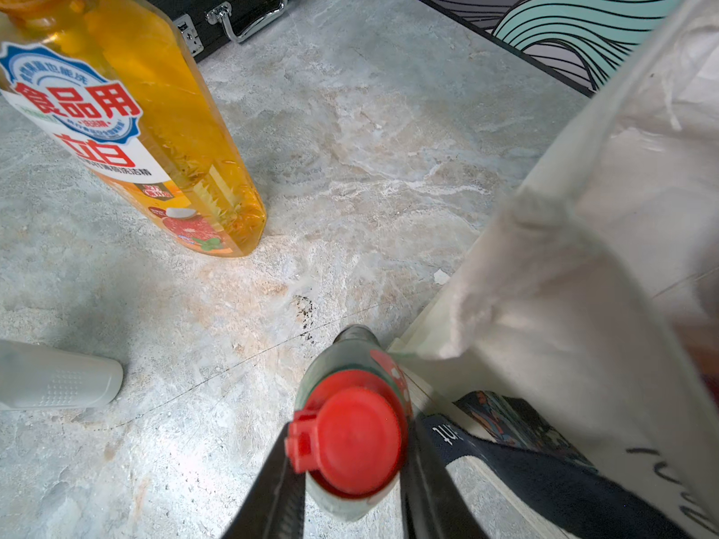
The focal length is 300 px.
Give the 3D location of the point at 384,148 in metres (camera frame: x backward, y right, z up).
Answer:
(-0.361, 0.030, 0.134)

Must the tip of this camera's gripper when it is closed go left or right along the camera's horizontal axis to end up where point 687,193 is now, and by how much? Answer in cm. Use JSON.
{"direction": "right", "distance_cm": 16.4}

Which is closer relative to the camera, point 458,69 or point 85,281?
point 85,281

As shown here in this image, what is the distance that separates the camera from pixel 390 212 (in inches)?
13.10

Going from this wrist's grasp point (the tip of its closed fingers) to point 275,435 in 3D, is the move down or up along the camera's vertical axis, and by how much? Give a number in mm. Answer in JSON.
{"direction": "down", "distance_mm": 81}

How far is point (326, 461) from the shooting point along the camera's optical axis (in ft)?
0.242

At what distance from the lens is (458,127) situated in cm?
37.7

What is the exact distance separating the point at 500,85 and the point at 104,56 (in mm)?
431

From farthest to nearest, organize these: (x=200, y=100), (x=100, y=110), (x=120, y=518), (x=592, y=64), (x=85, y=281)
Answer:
(x=592, y=64)
(x=85, y=281)
(x=120, y=518)
(x=200, y=100)
(x=100, y=110)

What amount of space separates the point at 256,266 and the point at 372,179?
15.6 cm

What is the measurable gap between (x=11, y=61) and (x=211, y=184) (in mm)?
103

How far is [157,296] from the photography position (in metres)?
0.288

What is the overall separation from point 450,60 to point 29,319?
0.552m

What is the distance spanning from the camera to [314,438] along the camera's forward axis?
0.245 ft

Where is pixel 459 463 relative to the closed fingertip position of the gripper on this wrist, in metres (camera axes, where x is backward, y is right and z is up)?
(-0.159, 0.084, -0.100)

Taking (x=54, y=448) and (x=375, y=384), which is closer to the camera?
(x=375, y=384)

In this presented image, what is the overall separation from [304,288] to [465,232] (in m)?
0.179

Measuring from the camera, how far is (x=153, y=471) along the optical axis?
24.1 centimetres

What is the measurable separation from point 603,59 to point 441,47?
20.1 centimetres

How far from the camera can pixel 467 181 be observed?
13.83 inches

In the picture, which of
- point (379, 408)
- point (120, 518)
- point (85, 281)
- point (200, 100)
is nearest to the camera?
point (379, 408)

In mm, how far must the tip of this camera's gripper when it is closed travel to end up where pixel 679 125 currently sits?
171

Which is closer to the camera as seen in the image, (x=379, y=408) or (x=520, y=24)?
(x=379, y=408)

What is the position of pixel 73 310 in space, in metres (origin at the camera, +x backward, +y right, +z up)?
(-0.280, -0.273, -0.036)

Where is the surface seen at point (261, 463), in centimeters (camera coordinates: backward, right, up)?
(-24.7, -8.1, -14.9)

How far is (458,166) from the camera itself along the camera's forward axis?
358 mm

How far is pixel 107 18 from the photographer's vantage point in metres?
0.131
